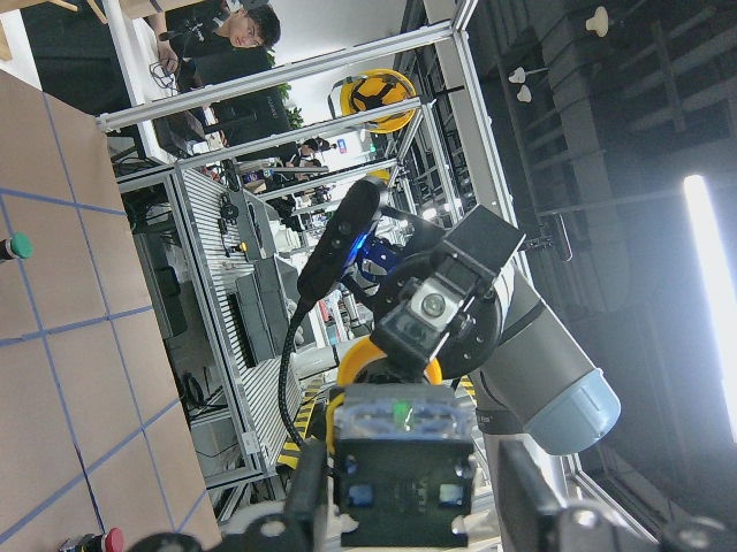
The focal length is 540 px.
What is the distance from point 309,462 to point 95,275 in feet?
3.470

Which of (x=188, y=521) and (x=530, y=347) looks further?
(x=188, y=521)

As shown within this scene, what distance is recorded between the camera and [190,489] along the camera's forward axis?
47.49 inches

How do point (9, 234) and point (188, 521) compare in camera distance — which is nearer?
point (9, 234)

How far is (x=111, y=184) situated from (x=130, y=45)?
1322 millimetres

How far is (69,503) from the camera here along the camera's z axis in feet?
2.577

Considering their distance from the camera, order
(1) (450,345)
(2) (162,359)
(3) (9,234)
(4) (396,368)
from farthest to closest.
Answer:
(2) (162,359), (3) (9,234), (1) (450,345), (4) (396,368)

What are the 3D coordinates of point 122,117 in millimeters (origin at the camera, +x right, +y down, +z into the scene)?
(-622, -385, 1309)

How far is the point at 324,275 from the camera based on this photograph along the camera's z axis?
35.3 cm

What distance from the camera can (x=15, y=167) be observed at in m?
0.891

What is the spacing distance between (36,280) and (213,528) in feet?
2.385

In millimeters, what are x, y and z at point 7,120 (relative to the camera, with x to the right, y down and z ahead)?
(-623, -262, 902)

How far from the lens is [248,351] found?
201.7 cm

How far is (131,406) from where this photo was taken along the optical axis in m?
1.047

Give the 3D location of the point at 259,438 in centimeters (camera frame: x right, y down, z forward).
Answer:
(-39.7, 54.7, 180.5)

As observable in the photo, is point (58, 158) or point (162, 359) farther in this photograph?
point (162, 359)

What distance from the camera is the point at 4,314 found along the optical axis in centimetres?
76.3

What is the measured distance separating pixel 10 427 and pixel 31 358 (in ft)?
0.385

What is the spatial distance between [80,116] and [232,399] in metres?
0.993

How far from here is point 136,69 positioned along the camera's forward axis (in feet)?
7.319

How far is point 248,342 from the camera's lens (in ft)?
6.599

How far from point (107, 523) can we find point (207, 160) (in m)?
1.475

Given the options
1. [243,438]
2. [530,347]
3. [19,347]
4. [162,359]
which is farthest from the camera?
[243,438]
